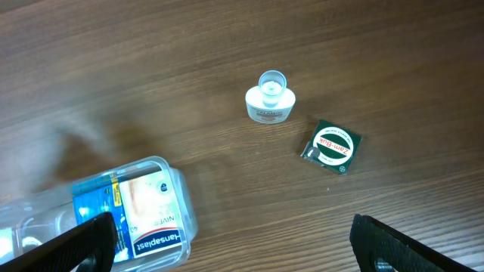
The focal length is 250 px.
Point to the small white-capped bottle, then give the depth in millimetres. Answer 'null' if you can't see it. (269, 96), 281 millimetres
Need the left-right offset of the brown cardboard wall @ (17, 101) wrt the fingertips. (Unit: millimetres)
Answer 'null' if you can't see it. null
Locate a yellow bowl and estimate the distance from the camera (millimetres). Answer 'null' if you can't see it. null
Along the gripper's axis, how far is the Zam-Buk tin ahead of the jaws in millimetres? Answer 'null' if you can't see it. 246
